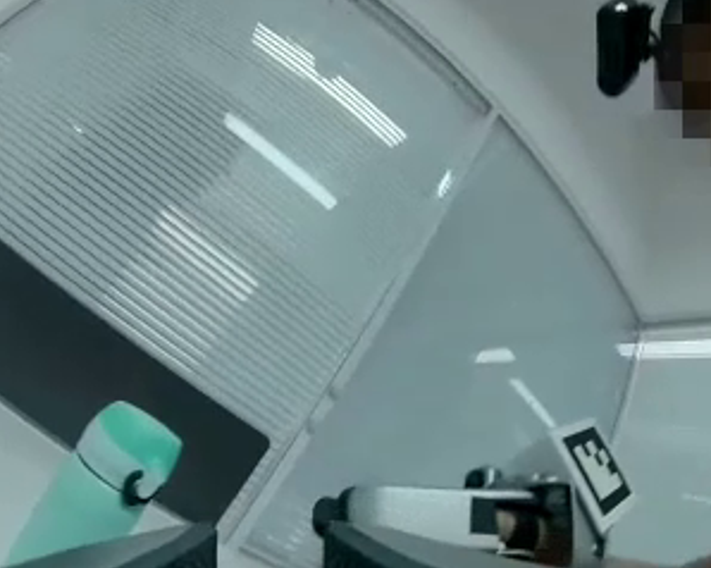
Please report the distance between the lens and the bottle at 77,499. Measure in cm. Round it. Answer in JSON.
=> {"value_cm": 14}
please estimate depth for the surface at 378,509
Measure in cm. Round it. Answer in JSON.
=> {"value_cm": 14}
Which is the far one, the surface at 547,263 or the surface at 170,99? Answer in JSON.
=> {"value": "surface at 547,263"}
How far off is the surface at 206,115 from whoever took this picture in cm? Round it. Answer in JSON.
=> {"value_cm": 81}
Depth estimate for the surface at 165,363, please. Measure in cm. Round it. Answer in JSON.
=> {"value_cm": 62}
